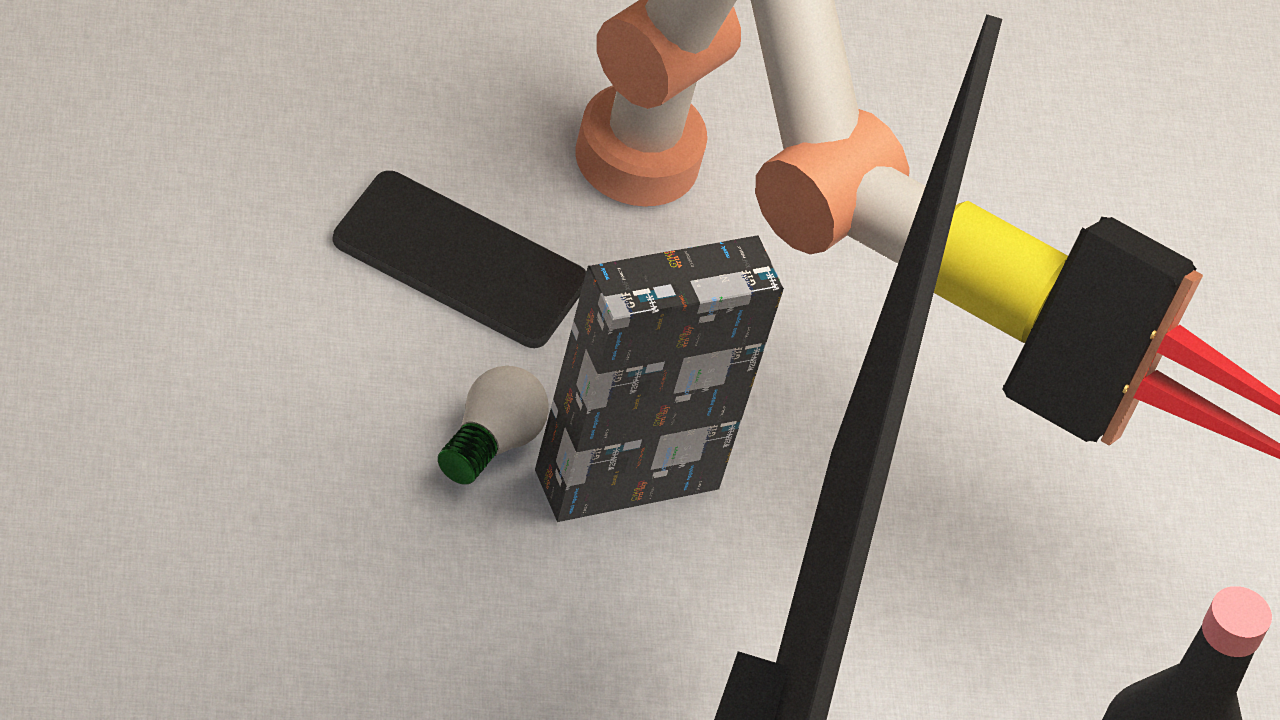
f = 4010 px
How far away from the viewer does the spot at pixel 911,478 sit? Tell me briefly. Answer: The camera sees the spot at pixel 911,478 at a depth of 2.34m.
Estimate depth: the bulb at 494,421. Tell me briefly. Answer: In this image, the depth of the bulb at 494,421 is roughly 2.27m.
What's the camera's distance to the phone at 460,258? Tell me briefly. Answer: The phone at 460,258 sits 2.38m from the camera.
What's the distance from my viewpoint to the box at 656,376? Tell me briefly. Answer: From where the picture was taken, the box at 656,376 is about 2.20m away.
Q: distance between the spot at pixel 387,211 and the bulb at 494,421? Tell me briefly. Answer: Measured in 3D, the distance from the spot at pixel 387,211 to the bulb at 494,421 is 0.19m.
